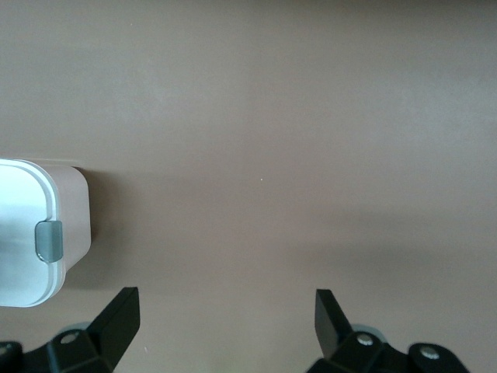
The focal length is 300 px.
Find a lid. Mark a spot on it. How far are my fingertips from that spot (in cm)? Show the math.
Where the fingertips would meet: pixel (230, 297), depth ≈ 16.4 cm
Lid: pixel (32, 260), depth ≈ 46.4 cm
Ahead = object depth - fingertip depth = 46.4 - 16.4 = 30.0 cm
Right of the fingertips ≈ -33.0 cm
Down from the fingertips ≈ 5.4 cm
Total distance = sqrt(ahead^2 + right^2 + down^2) = sqrt(30.0^2 + (-33.0)^2 + 5.4^2) = 44.9 cm
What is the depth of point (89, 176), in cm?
60.2
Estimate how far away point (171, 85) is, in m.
0.57
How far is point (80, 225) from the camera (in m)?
0.55
